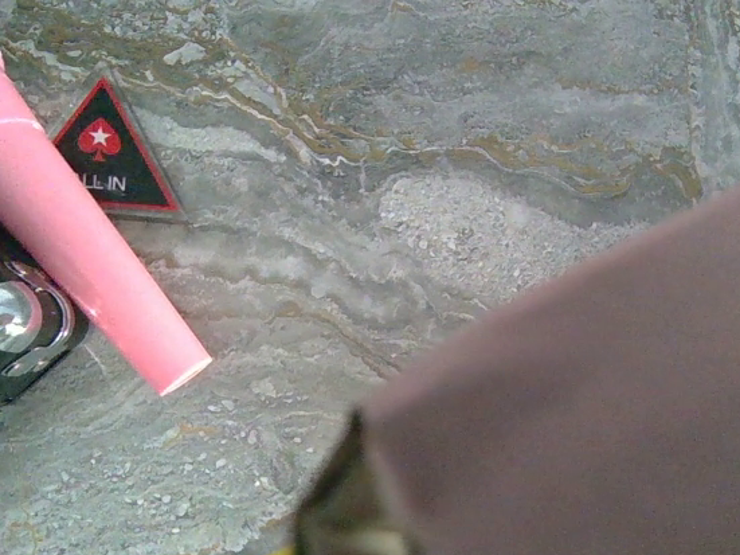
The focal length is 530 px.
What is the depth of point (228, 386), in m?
0.22
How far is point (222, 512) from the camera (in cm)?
21.6
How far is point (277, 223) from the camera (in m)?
0.22
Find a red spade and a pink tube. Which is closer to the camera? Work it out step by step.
Red spade: pixel (100, 137), depth: about 20.3 cm
Pink tube: pixel (49, 211), depth: about 17.3 cm
Depths: 17.3 < 20.3
Answer: pink tube
